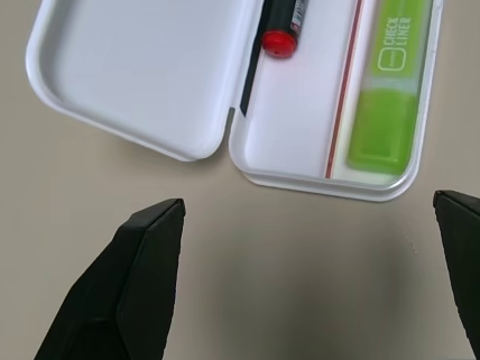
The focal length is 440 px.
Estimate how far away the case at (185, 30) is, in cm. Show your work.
Real span ~ 16.5 cm
Endpoints: (39, 10), (433, 65)
Span in the image = sqrt((433 - 39)**2 + (65 - 10)**2) = 398 px
Depth = focal length * real span / span in the image = 440 * 16.5 / 398 = 18.2 cm
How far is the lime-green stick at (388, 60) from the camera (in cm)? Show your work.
Real span ~ 2.5 cm
Endpoints: (369, 57), (422, 67)
Span in the image = sqrt((422 - 369)**2 + (67 - 57)**2) = 54 px
Depth = focal length * real span / span in the image = 440 * 2.5 / 54 = 20.4 cm
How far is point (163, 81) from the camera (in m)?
0.19
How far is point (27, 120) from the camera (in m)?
0.25
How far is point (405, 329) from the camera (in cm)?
17.8
